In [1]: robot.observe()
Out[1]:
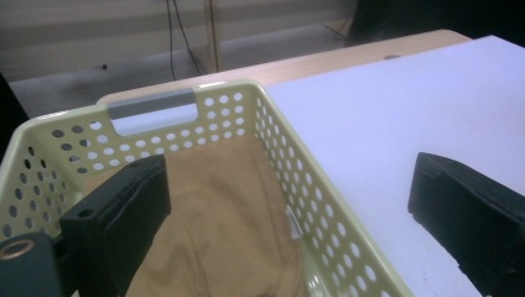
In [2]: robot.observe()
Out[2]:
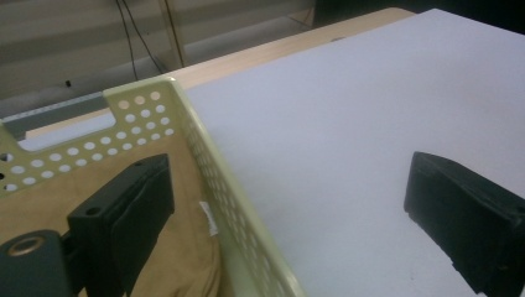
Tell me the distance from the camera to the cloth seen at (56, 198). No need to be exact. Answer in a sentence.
Along the camera's viewing axis, the cloth seen at (56, 198) is 247 millimeters out.
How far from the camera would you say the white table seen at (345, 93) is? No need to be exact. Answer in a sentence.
Along the camera's viewing axis, the white table seen at (345, 93) is 375 millimeters out.
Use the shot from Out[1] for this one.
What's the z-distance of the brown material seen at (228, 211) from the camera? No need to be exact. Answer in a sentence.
From the lens, the brown material seen at (228, 211) is about 239 millimeters away.
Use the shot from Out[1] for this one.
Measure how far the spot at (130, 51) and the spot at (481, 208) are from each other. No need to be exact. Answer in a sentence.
The spot at (481, 208) lies at a distance from the spot at (130, 51) of about 1473 millimeters.
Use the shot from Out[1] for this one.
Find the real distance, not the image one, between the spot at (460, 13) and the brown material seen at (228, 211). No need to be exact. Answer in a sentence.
The brown material seen at (228, 211) lies at a distance from the spot at (460, 13) of about 1421 millimeters.
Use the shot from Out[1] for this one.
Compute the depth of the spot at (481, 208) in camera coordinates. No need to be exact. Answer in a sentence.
The distance from the camera to the spot at (481, 208) is 66 millimeters.
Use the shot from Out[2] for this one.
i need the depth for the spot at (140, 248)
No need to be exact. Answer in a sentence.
Measured from the camera, the spot at (140, 248) is 74 millimeters away.
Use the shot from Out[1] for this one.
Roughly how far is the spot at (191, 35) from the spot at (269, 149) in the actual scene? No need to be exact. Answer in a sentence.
The spot at (269, 149) lies at a distance from the spot at (191, 35) of about 1303 millimeters.
